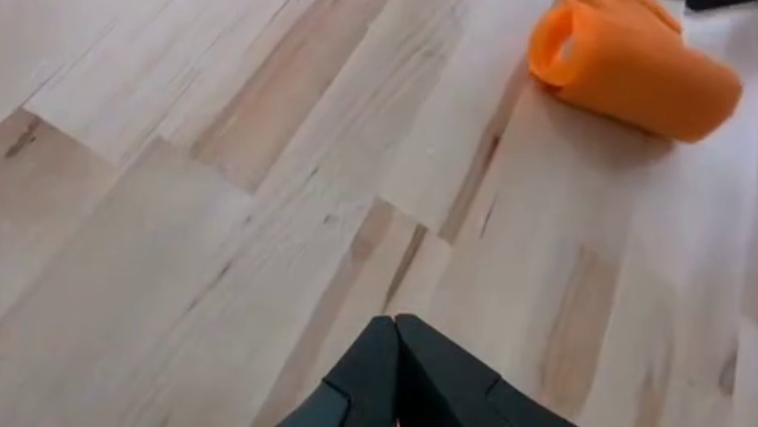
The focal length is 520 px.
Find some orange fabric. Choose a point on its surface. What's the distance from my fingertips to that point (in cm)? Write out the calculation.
Where the fingertips would meet: at (398, 341), depth ~ 11.0 cm
Orange fabric: at (610, 59), depth ~ 26.6 cm
Forward = object depth - fingertip depth = 26.6 - 11.0 = 15.6 cm
Right of the fingertips ~ 12.5 cm
Down from the fingertips ~ -11.8 cm
Distance = sqrt(forward**2 + right**2 + down**2) = sqrt(15.6**2 + 12.5**2 + (-11.8)**2) = 23.2 cm
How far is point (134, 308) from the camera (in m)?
0.178
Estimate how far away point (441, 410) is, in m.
0.070
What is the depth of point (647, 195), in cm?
29.6
